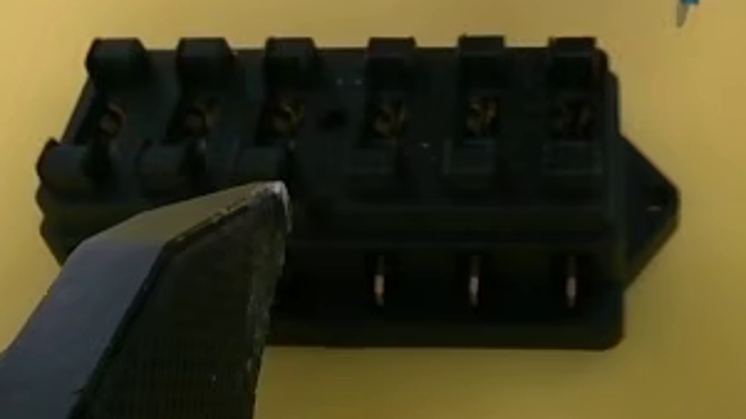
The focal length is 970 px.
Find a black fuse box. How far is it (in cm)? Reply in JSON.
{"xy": [477, 204], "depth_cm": 14.1}
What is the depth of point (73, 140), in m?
0.150
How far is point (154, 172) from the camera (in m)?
0.142
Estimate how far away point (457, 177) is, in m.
0.139
